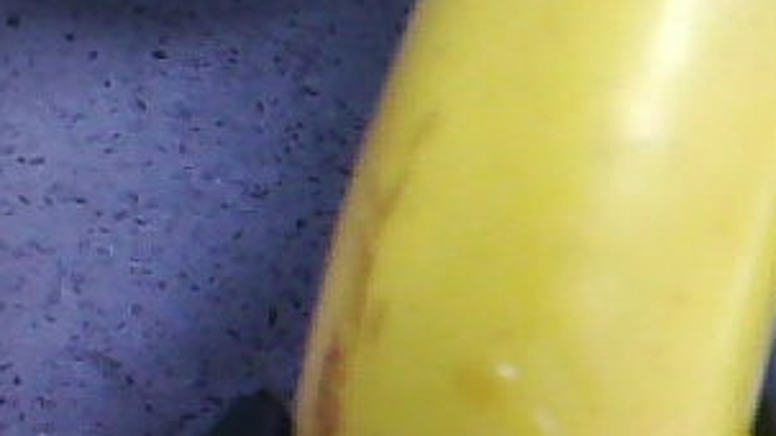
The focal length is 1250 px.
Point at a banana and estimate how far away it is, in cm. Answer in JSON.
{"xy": [592, 160], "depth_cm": 9.6}
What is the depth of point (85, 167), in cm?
25.2
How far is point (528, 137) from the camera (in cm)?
9.6
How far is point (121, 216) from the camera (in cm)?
25.0
